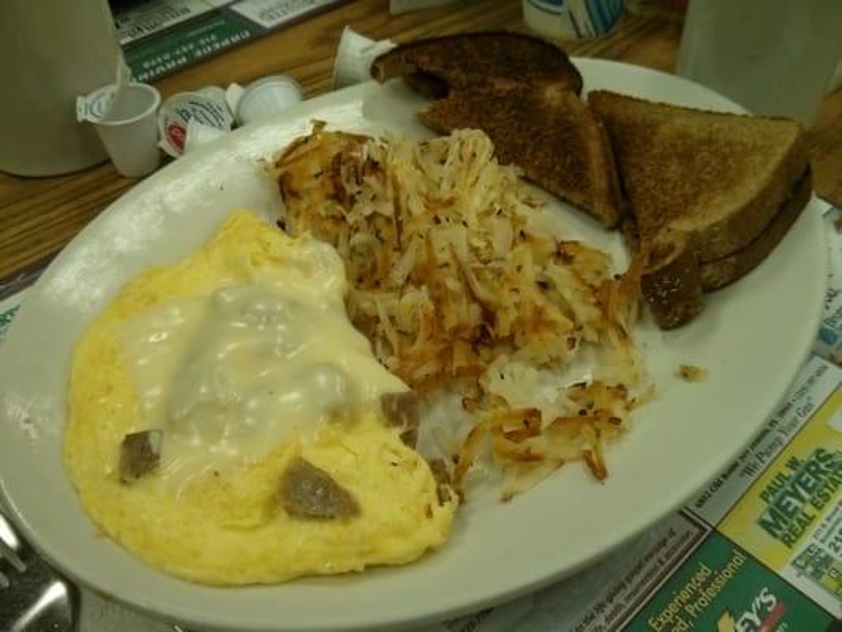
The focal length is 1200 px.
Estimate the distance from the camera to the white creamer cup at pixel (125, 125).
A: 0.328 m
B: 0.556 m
B: 0.556 m
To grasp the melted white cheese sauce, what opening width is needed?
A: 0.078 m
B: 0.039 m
A: 0.078 m
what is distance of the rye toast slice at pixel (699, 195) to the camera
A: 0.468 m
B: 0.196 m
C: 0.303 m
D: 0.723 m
A: 0.468 m
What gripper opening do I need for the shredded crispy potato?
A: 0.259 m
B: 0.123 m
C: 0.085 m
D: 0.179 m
C: 0.085 m
